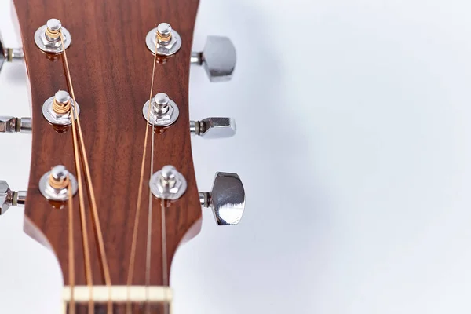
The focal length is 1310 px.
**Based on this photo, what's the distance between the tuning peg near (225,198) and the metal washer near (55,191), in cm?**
Just about 7.2 centimetres.

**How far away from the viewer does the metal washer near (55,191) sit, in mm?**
The metal washer near (55,191) sits about 513 millimetres away.

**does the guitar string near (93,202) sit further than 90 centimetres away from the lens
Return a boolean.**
False

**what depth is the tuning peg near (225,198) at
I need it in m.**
About 0.540 metres from the camera.

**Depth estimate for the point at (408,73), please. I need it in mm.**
Close to 681 millimetres.

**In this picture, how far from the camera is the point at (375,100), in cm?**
Looks like 66.8 centimetres.

